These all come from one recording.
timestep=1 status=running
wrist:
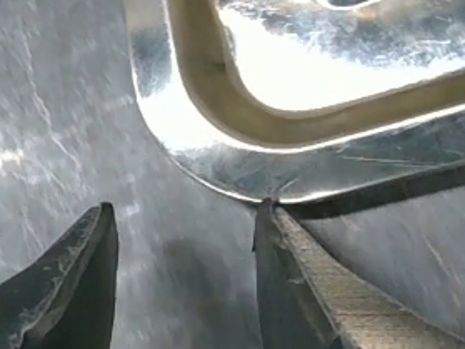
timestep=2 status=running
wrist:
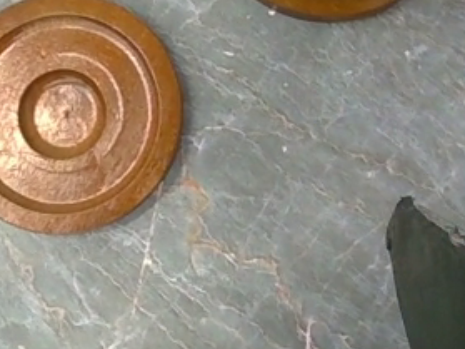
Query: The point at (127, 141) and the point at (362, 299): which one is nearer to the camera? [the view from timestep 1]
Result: The point at (362, 299)
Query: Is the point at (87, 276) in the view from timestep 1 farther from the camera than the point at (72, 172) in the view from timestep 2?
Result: No
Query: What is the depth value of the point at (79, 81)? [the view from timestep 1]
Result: 181 mm
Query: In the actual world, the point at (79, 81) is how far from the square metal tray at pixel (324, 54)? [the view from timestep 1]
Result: 64 mm
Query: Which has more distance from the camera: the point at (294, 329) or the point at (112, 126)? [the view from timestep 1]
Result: The point at (112, 126)
